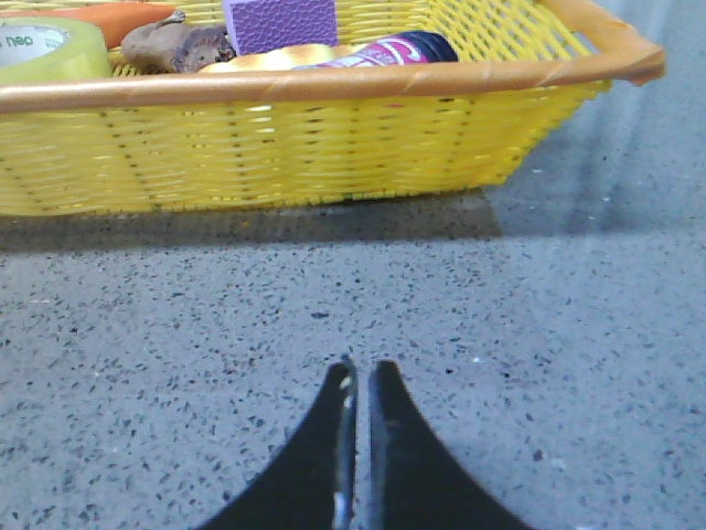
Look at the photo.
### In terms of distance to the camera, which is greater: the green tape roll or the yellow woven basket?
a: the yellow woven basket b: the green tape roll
b

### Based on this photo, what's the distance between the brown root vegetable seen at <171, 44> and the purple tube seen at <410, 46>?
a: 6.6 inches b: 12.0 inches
a

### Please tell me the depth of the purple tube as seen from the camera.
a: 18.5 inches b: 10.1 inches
b

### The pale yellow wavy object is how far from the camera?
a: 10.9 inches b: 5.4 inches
a

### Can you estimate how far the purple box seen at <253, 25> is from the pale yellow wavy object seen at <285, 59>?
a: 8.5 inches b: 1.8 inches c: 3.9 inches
b

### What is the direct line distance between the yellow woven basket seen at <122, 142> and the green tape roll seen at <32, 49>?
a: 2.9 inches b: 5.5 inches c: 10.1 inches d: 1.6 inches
b

